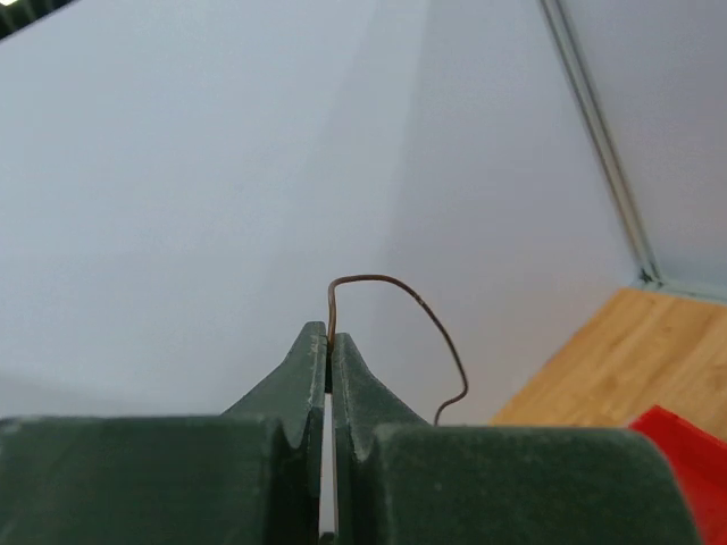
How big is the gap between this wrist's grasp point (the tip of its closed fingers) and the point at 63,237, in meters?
0.60

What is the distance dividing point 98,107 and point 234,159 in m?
0.18

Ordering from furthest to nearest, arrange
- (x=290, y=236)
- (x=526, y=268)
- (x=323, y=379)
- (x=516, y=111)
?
(x=526, y=268) → (x=516, y=111) → (x=290, y=236) → (x=323, y=379)

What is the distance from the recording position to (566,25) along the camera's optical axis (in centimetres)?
89.6

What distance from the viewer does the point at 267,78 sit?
27.30 inches

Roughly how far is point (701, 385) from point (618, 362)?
0.456ft

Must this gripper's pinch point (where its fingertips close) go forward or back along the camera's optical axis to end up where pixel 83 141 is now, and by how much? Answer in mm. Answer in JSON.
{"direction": "forward", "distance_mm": 453}

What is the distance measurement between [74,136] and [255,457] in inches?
27.23

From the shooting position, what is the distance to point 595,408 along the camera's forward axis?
2.868ft

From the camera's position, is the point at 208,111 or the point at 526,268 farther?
the point at 526,268

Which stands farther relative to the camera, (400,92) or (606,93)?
(606,93)

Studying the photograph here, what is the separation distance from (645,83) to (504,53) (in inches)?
9.41

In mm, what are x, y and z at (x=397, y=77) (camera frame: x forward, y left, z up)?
(785, -52, 309)

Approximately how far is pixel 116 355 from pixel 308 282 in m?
0.29

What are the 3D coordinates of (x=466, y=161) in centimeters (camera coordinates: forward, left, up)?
(86.7, -17.7, 19.2)

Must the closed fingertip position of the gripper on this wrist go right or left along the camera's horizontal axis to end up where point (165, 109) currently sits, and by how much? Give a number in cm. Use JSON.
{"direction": "left", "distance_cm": 25.5}

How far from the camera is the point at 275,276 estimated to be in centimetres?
73.9

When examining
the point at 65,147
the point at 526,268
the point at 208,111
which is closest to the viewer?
the point at 65,147

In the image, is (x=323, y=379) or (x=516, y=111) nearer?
(x=323, y=379)

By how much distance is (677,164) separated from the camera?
90.5cm

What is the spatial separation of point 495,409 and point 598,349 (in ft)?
0.76

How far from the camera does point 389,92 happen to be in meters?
0.78

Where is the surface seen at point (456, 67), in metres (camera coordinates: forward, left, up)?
(0.832, -0.153, 0.343)

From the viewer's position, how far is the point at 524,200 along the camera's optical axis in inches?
36.97

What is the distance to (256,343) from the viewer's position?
73.8 cm

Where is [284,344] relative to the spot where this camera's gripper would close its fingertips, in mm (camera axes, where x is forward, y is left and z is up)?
(610, 114, -92)

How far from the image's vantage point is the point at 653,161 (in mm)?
937
